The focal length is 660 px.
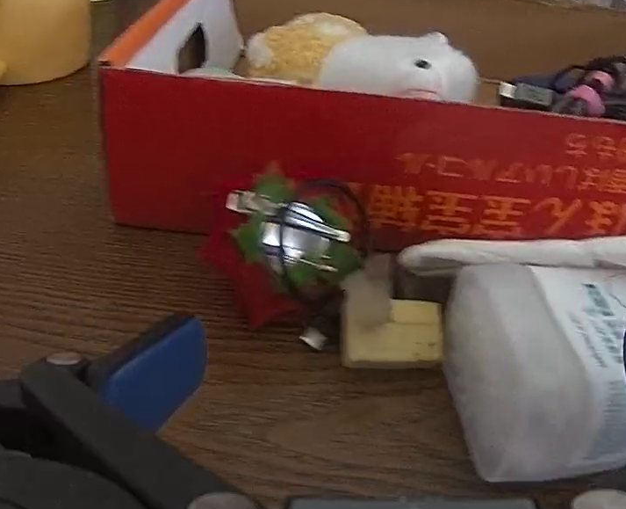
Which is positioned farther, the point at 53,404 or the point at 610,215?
the point at 610,215

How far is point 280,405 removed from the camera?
0.665 feet

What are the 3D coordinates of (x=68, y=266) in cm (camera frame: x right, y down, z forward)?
(-9.8, 0.7, 25.0)

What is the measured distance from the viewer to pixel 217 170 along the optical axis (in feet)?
0.82

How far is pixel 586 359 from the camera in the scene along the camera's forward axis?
0.520ft

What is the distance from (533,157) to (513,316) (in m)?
0.09

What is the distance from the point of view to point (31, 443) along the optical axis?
9.2 centimetres

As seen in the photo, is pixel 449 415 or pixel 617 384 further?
pixel 449 415

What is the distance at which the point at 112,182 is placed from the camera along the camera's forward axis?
26.1cm

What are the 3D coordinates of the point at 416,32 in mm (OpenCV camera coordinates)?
(71, -154, 434)

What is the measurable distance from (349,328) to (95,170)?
0.17 m

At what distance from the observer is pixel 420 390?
0.21 metres

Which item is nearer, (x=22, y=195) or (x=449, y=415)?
(x=449, y=415)

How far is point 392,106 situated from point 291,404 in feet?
0.36

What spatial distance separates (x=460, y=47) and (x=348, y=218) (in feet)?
0.85

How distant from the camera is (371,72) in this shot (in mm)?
300

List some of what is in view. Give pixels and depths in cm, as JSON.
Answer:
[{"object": "yellow mug", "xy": [21, 14], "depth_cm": 36.1}]

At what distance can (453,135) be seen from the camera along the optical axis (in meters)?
0.23
